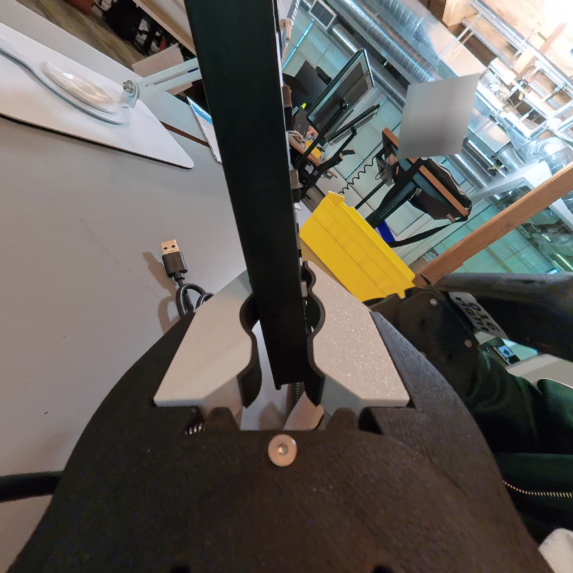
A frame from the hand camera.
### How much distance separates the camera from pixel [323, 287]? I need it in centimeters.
10.9cm

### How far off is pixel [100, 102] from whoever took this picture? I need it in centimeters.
26.2cm

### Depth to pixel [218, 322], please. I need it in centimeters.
8.8cm

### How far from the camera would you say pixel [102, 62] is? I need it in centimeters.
36.8cm

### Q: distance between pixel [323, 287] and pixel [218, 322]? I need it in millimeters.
48mm

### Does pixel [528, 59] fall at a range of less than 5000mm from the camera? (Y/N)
Y

